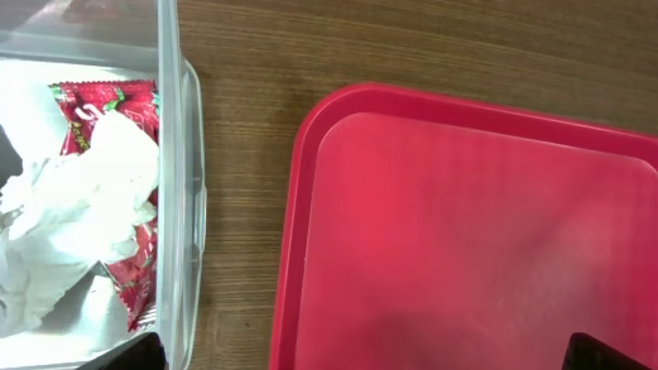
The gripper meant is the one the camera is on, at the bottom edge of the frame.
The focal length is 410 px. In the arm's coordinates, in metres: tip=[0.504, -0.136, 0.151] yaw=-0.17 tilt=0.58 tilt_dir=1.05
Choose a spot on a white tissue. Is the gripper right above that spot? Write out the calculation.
White tissue: pixel (73, 206)
Going straight down, the gripper lands at: (308, 287)
Offset right in the picture ≈ -0.115 m
Offset up in the picture ≈ 0.042 m
Picture right, in the arm's axes = (cos(yaw), sin(yaw)) = (cos(-0.17), sin(-0.17)) = (0.986, -0.169)
Picture up, in the arm's axes = (-sin(yaw), cos(yaw)) = (0.169, 0.986)
Move = offset right * picture right + offset up * picture up = -0.115 * (0.986, -0.169) + 0.042 * (0.169, 0.986) = (-0.106, 0.061) m
New position = tip + move = (0.504, -0.136) + (-0.106, 0.061) = (0.398, -0.075) m
Length of the move = sqrt((-0.106)^2 + 0.061^2) = 0.122 m
Lined up (within 0.02 m)? 0.122 >= 0.02, so no
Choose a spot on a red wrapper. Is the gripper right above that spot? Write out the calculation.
Red wrapper: pixel (130, 99)
Going straight down, the gripper lands at: (308, 287)
Offset right in the picture ≈ -0.095 m
Offset up in the picture ≈ 0.097 m
Picture right, in the arm's axes = (cos(yaw), sin(yaw)) = (cos(-0.17), sin(-0.17)) = (0.986, -0.169)
Picture up, in the arm's axes = (-sin(yaw), cos(yaw)) = (0.169, 0.986)
Move = offset right * picture right + offset up * picture up = -0.095 * (0.986, -0.169) + 0.097 * (0.169, 0.986) = (-0.077, 0.112) m
New position = tip + move = (0.504, -0.136) + (-0.077, 0.112) = (0.427, -0.024) m
Length of the move = sqrt((-0.077)^2 + 0.112^2) = 0.136 m
Lined up (within 0.02 m)? 0.136 >= 0.02, so no
